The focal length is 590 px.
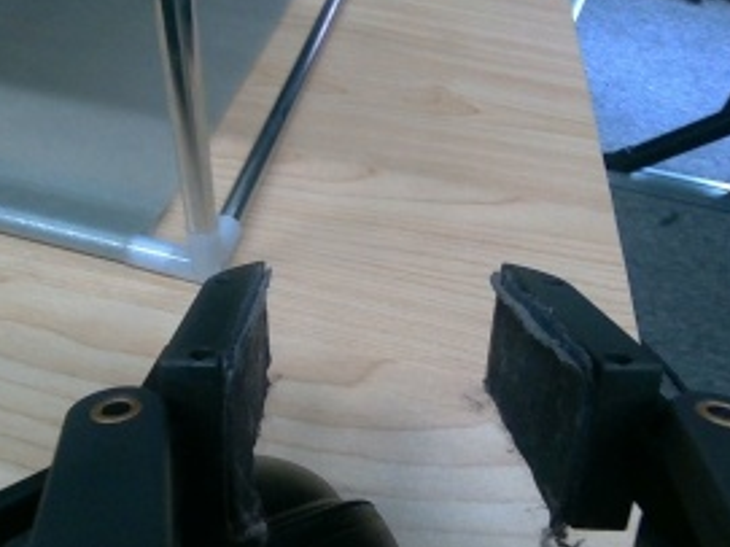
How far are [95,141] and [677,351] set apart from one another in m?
1.066

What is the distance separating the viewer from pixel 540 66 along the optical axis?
0.348 m

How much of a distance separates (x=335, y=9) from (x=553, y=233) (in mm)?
195

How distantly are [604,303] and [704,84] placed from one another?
174.5cm

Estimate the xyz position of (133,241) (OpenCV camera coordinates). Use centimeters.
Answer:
(-8.5, -1.2, 20.9)

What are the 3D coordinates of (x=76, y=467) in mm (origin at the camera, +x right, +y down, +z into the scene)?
(-29, 20, 56)

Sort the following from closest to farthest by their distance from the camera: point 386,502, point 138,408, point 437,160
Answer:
point 138,408 → point 386,502 → point 437,160

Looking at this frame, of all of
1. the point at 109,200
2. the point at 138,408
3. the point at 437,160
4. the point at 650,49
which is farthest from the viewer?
the point at 650,49

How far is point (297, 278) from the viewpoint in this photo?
21.9 cm

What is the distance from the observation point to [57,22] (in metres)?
0.304

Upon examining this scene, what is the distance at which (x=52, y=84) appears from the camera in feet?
0.888

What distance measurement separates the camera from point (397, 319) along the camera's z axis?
215 millimetres

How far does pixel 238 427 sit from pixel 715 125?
1.390 m

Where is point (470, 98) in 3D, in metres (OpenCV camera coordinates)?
(0.055, -0.092, 0.316)

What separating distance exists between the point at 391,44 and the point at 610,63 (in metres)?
1.560

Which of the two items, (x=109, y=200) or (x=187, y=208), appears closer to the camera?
(x=187, y=208)

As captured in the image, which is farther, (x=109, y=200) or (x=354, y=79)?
(x=354, y=79)

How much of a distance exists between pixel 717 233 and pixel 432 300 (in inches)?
50.06

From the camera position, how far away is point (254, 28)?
1.075ft

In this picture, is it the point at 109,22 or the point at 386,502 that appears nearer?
the point at 386,502

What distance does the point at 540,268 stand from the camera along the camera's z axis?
243 millimetres

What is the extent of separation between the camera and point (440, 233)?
0.247 metres

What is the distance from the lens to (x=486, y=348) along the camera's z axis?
0.212m
